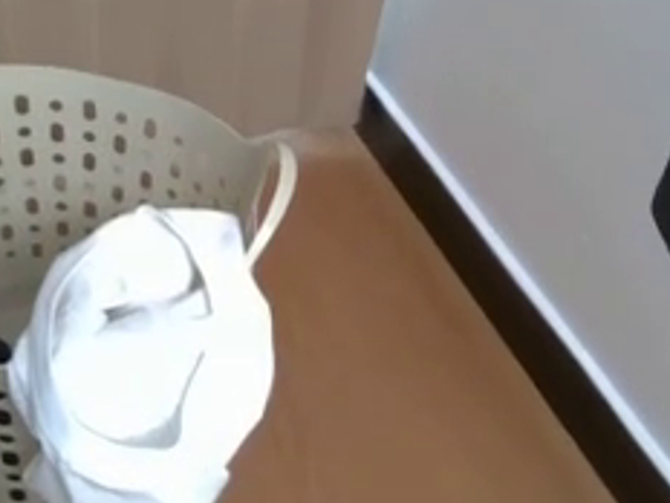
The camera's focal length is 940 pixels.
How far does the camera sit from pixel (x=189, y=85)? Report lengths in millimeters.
1282 mm
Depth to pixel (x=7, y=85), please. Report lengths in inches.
37.2 in
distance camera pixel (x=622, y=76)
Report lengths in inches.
38.3 in
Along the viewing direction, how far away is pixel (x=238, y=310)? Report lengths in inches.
27.1 in
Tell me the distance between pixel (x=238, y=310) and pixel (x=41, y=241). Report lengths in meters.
0.458 m
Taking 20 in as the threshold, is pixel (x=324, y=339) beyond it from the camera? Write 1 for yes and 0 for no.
1
